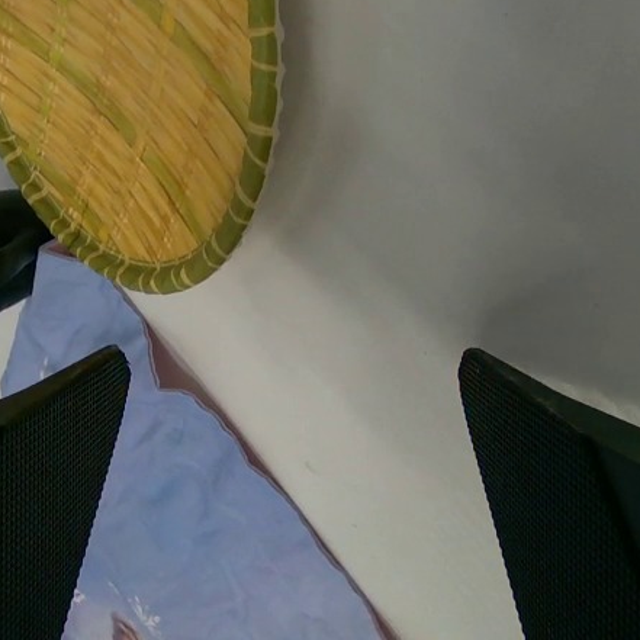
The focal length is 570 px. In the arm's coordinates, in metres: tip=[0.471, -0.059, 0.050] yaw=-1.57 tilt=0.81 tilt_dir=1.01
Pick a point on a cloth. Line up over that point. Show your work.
Cloth: pixel (200, 553)
Going straight down, the gripper lands at: (375, 307)
Gap right in the picture ≈ -0.100 m
Gap up in the picture ≈ -0.197 m
Picture right, in the arm's axes = (cos(yaw), sin(yaw)) = (cos(-1.57), sin(-1.57)) = (0.001, -1.000)
Picture up, in the arm's axes = (-sin(yaw), cos(yaw)) = (1.000, 0.001)
Move = gap right · picture right + gap up · picture up = -0.100 · (0.001, -1.000) + (-0.197) · (1.000, 0.001) = (-0.197, 0.100) m
New position = tip + move = (0.471, -0.059) + (-0.197, 0.100) = (0.274, 0.041) m
Length of the move = √((-0.197)² + 0.100²) = 0.221 m
Already lined up (within 0.02 m)? 0.221 ≥ 0.02, so no
